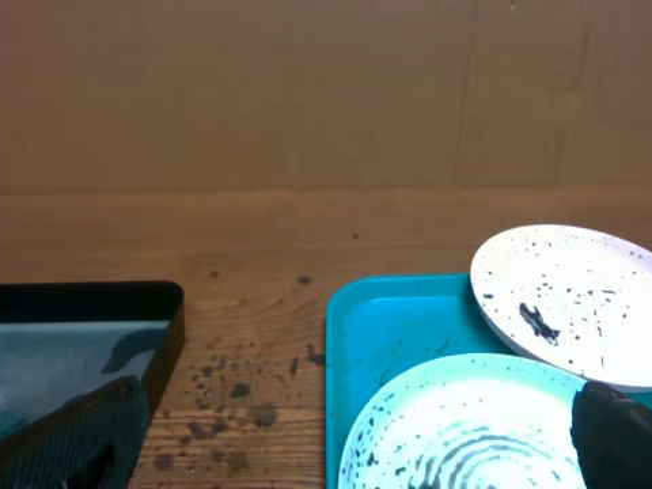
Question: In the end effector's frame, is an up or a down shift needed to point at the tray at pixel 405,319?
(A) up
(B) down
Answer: B

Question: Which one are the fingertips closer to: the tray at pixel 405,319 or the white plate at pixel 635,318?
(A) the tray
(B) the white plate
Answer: A

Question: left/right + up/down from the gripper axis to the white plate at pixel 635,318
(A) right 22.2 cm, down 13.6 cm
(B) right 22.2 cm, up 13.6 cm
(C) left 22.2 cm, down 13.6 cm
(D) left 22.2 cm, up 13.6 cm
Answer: A

